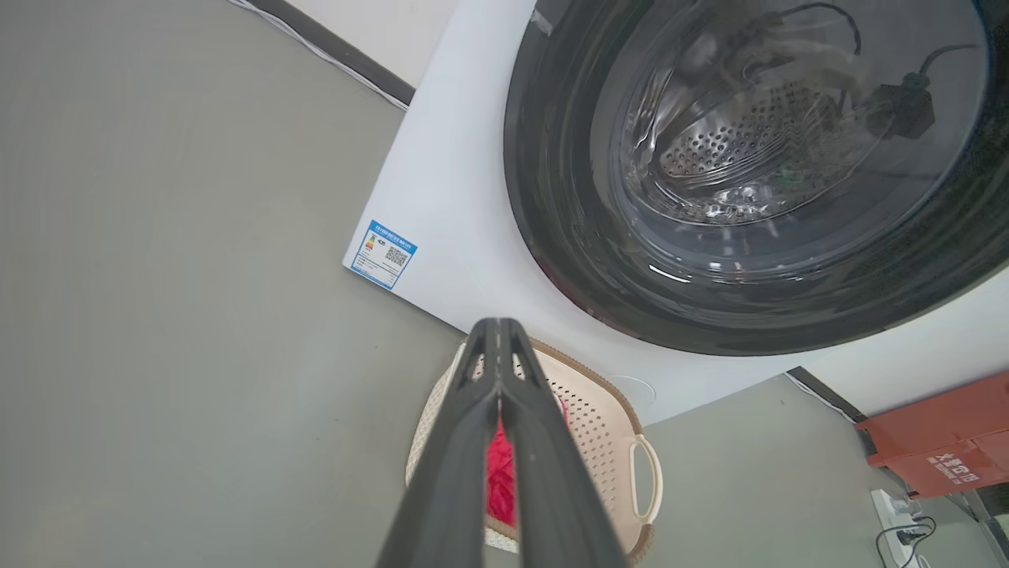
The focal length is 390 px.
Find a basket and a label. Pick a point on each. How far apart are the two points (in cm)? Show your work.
Basket: at (604, 424), depth ≈ 59.0 cm
Label: at (387, 251), depth ≈ 56.3 cm
Gap in the image plane ≈ 41.5 cm
Depth gap = 59.0 − 56.3 = 2.7 cm
Distance = √(gap in the image plane² + depth gap²) = √(41.5² + 2.7²) = 41.6 cm
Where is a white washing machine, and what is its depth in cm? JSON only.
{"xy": [691, 182], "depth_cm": 42.1}
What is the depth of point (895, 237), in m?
0.386
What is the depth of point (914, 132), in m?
0.334
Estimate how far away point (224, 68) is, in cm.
69.7
